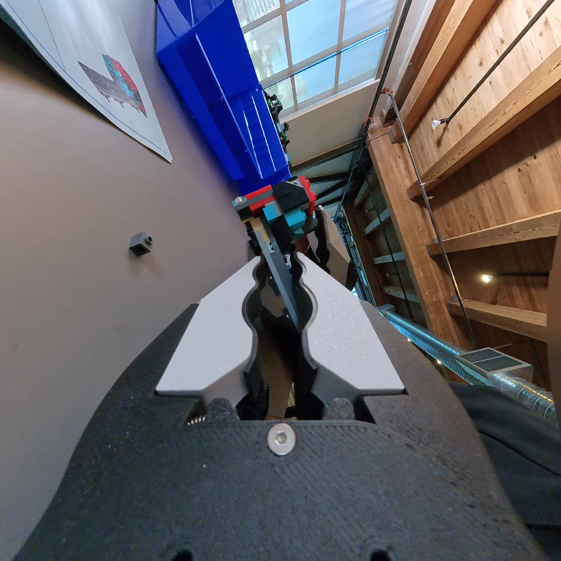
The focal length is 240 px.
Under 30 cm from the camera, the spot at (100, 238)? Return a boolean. True
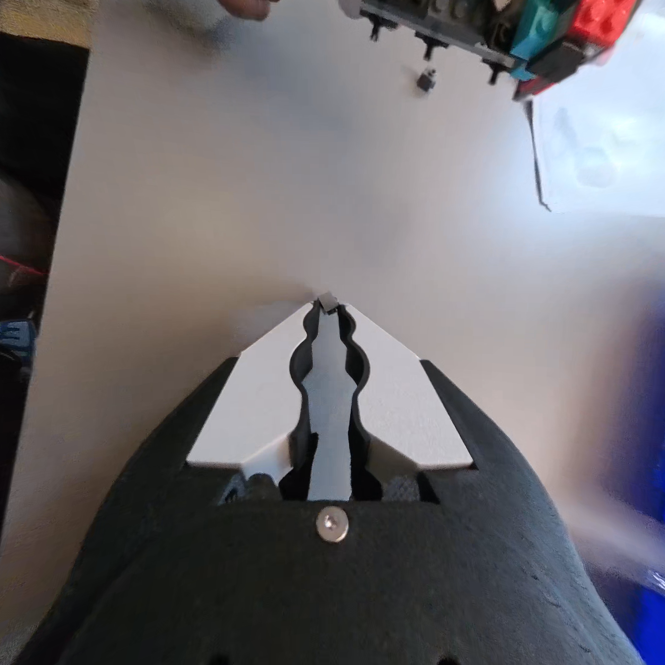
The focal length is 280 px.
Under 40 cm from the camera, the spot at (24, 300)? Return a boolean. True
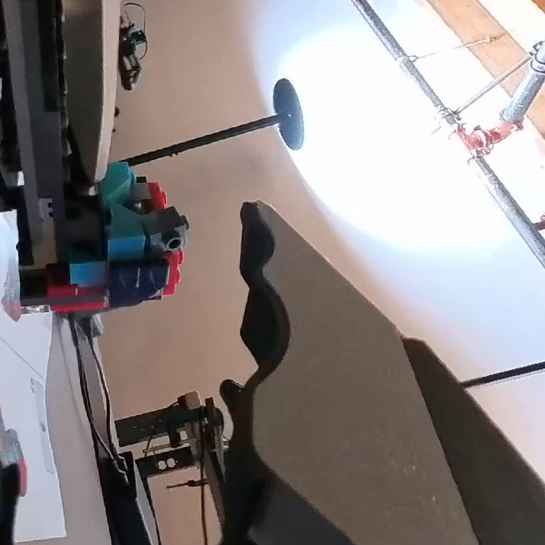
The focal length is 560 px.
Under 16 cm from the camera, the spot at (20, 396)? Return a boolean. False
